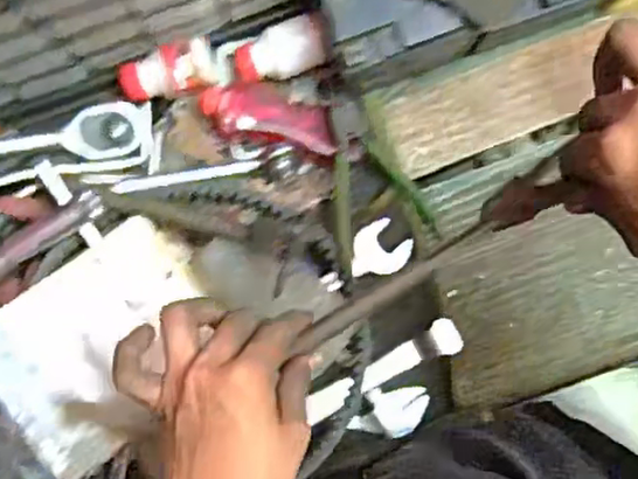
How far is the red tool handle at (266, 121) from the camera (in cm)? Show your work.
Edge pixels: (197, 102), (332, 128)
Physical size ≈ 11.1 cm
Apparent size = √((332 − 197)² + (128 − 102)²) = 137 px
Focal length ≈ 760 px
Depth = focal length × physical size / apparent size = 760 × 11.1 / 137 = 61.6 cm
